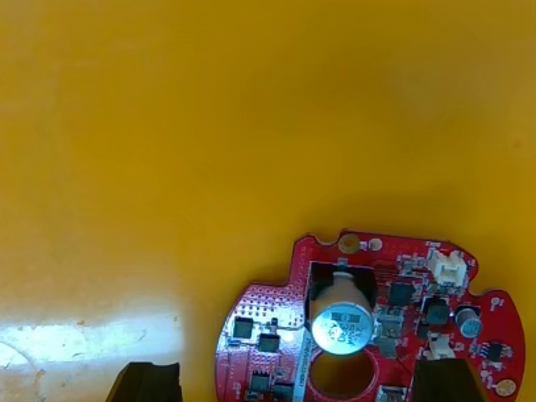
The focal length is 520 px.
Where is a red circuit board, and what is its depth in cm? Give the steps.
Pixel: (283, 313)
Edges: (216, 357), (523, 361)
Apparent size = √((523 - 216)² + (361 - 357)²) = 307 px
True size ≈ 9.1 cm
Depth = focal length × true size / apparent size = 520 × 9.1 / 307 = 15.4 cm
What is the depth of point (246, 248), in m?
0.142
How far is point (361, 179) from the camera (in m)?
0.143
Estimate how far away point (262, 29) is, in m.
0.126
